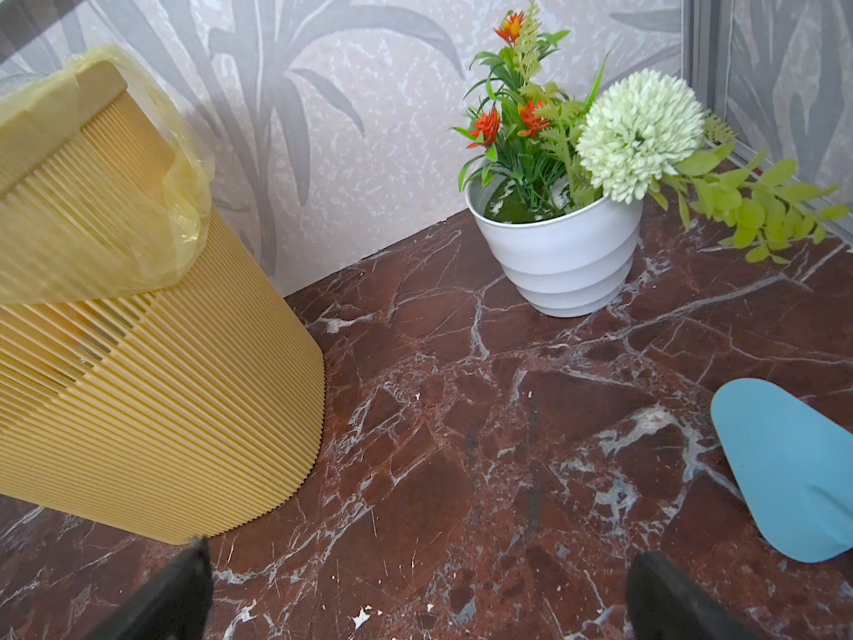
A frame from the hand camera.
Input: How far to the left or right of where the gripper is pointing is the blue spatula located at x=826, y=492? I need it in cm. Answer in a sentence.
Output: To be in line with the blue spatula located at x=826, y=492, the fingertips should slide 22.2 cm to the right.
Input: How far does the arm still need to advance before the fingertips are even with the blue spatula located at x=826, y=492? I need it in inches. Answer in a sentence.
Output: The fingertips would come level with the blue spatula located at x=826, y=492 after a forward move of 3.9 in.
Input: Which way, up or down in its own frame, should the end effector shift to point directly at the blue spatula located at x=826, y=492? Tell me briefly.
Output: Go down.
